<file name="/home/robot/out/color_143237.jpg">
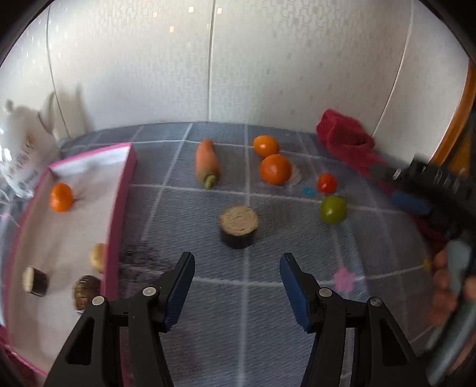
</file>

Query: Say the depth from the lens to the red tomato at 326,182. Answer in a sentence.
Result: The red tomato at 326,182 lies at roughly 220 mm from the camera.
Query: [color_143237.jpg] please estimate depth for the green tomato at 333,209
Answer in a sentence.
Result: Relative to the camera, the green tomato at 333,209 sits at a depth of 184 mm.
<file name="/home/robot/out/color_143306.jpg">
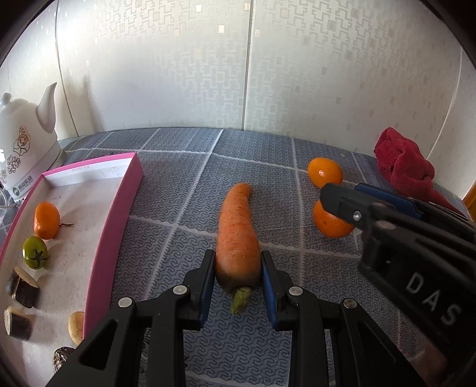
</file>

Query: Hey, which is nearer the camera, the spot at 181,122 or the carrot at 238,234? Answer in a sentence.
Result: Depth-wise, of the spot at 181,122 and the carrot at 238,234, the nearer is the carrot at 238,234.
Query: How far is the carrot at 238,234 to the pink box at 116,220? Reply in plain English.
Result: Straight-line distance, the carrot at 238,234 to the pink box at 116,220: 98 mm.
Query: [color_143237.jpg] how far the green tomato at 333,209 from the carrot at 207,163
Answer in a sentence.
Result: The carrot at 207,163 lies at a distance from the green tomato at 333,209 of about 153 mm.
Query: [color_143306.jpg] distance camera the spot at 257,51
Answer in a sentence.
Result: The image puts the spot at 257,51 at a depth of 173 mm.
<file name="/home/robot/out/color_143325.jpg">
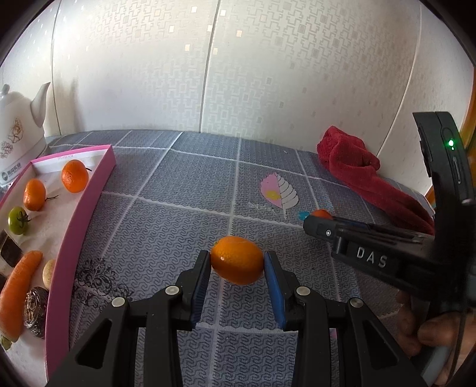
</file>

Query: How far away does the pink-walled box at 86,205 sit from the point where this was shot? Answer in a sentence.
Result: The distance between the lens and the pink-walled box at 86,205 is 133 mm.
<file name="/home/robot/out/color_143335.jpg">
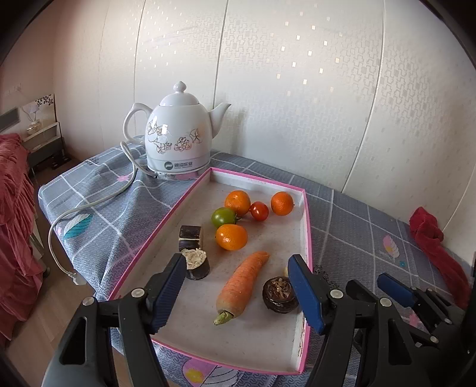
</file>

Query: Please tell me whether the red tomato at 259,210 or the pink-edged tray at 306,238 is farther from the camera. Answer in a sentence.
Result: In this photo, of the red tomato at 259,210 and the pink-edged tray at 306,238, the more distant one is the red tomato.
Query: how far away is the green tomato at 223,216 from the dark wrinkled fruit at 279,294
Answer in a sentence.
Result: The actual distance between the dark wrinkled fruit at 279,294 and the green tomato at 223,216 is close to 124 mm.
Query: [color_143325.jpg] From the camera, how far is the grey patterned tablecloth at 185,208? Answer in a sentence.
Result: Looking through the camera, the grey patterned tablecloth at 185,208 is about 177 mm away.
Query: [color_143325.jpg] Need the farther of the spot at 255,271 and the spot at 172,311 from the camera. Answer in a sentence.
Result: Out of the spot at 255,271 and the spot at 172,311, the one further from the camera is the spot at 255,271.
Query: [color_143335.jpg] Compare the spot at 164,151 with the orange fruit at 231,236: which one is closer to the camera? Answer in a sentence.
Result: When the spot at 164,151 and the orange fruit at 231,236 are compared by distance to the camera, the closer is the orange fruit at 231,236.
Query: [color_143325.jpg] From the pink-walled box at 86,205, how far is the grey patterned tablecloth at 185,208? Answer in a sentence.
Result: The distance separating the pink-walled box at 86,205 and the grey patterned tablecloth at 185,208 is roughly 104 mm.
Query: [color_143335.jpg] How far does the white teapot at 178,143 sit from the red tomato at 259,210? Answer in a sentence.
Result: The direct distance between the red tomato at 259,210 and the white teapot at 178,143 works out to 192 mm.
